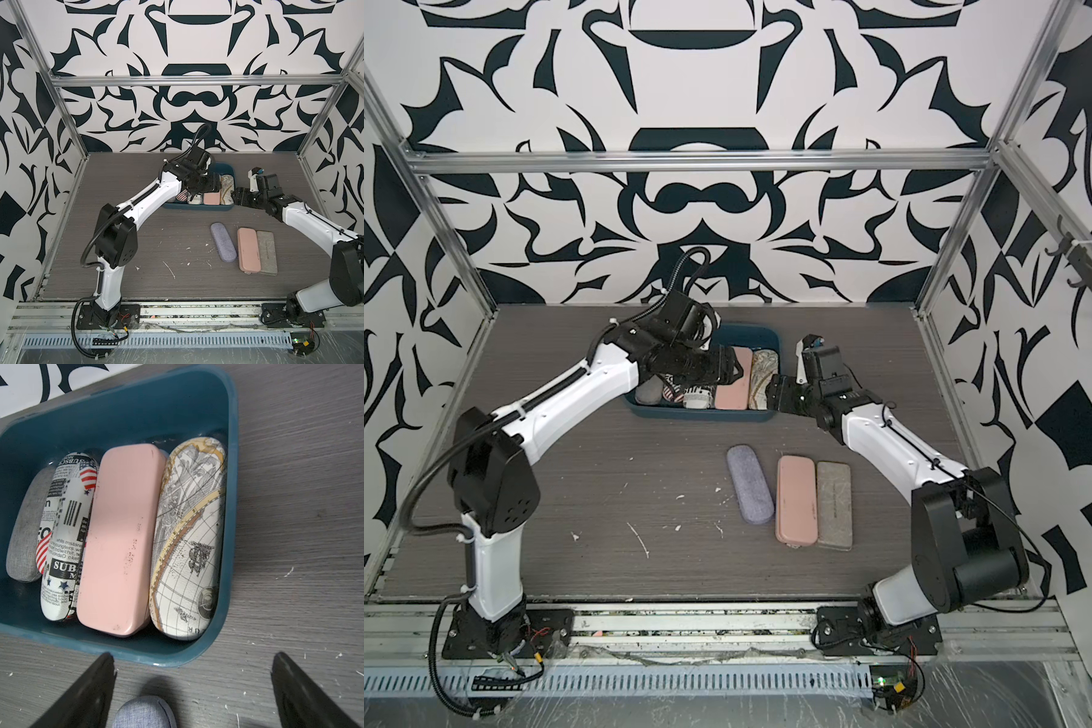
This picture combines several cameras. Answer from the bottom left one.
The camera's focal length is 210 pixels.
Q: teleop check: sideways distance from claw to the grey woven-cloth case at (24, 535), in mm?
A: Left 232 millimeters.
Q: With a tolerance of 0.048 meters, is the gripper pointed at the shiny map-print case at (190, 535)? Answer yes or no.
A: Yes.
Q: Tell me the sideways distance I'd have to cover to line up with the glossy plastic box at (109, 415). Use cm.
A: Left 10.8 centimeters.
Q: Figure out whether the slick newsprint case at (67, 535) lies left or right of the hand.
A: Left.
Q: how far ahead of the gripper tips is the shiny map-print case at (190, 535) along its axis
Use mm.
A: 84 millimeters.
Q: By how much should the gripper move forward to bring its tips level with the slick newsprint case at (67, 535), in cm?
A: 12.1 centimeters.
